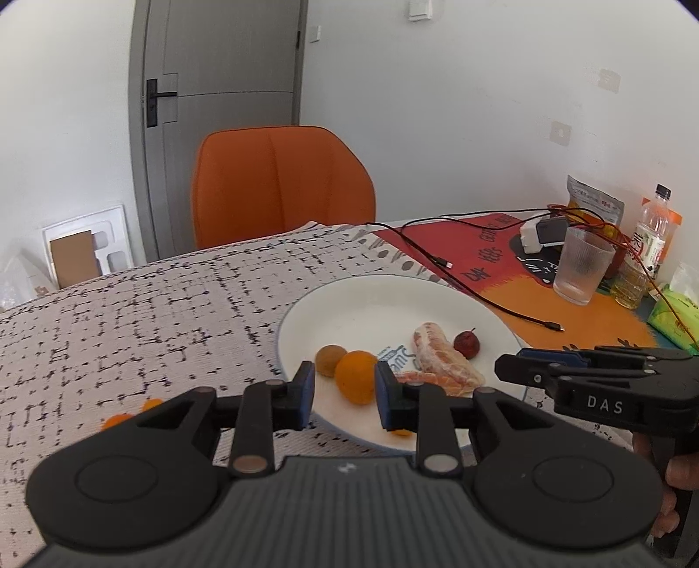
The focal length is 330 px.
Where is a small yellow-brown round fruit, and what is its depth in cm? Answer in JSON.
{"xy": [328, 355], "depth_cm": 24.9}
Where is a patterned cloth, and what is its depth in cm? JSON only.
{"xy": [88, 351], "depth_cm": 24.5}
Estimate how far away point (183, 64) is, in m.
1.09
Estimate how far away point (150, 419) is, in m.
0.07
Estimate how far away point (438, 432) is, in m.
0.07
